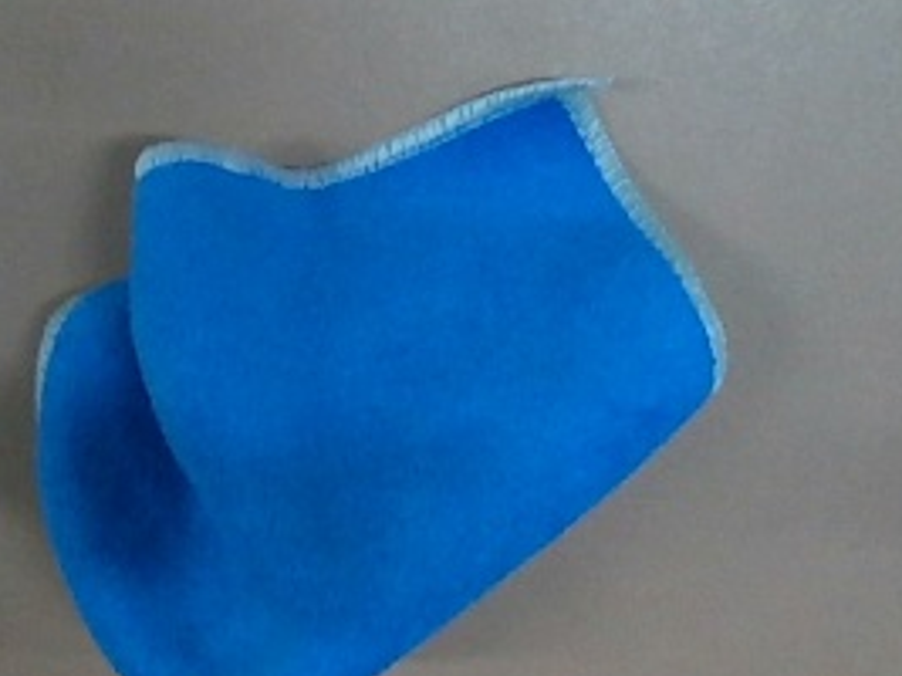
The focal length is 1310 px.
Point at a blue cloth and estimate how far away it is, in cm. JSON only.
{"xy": [366, 373], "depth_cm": 30.3}
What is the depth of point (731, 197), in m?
0.330
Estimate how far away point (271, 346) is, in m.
0.300
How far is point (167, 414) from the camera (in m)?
0.296
